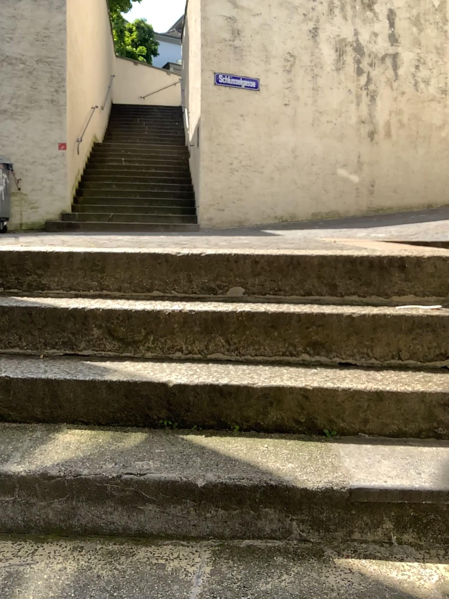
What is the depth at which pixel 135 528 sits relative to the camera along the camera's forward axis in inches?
48.2

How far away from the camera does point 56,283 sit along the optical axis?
202 cm

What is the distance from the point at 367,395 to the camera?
4.75ft

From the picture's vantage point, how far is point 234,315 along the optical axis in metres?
1.73

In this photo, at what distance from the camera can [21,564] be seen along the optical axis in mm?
1128

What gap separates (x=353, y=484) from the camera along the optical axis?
1185 millimetres

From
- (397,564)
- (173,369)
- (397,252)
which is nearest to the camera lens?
(397,564)

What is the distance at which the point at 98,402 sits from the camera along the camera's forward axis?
1504mm

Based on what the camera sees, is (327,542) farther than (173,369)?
No

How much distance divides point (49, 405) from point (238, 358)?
0.62 meters

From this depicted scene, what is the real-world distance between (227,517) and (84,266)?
1184 mm

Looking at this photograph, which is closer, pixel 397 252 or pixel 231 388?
pixel 231 388

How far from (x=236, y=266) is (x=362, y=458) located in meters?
0.90

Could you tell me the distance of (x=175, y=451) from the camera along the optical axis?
4.37 ft

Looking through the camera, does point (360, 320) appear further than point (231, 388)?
Yes

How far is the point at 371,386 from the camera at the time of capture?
146cm

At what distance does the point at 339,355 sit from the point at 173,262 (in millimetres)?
737

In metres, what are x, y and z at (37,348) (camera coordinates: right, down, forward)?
(-0.66, 0.18, 1.77)

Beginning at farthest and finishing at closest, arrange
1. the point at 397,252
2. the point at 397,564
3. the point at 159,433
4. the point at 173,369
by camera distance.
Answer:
the point at 397,252 → the point at 173,369 → the point at 159,433 → the point at 397,564

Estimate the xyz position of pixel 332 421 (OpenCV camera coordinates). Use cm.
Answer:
(31, 36, 146)

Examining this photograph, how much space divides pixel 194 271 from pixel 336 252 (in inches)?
21.9

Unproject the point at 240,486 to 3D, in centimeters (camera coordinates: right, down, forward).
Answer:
(4, 45, 120)

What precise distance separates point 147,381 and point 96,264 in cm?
71
